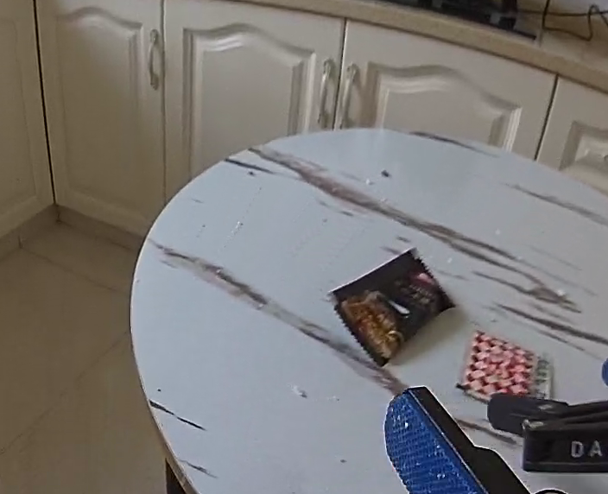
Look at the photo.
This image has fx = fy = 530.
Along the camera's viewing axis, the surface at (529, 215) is 53.9 centimetres out.
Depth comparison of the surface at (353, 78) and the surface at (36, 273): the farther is the surface at (36, 273).
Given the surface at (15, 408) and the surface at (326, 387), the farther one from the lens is the surface at (15, 408).
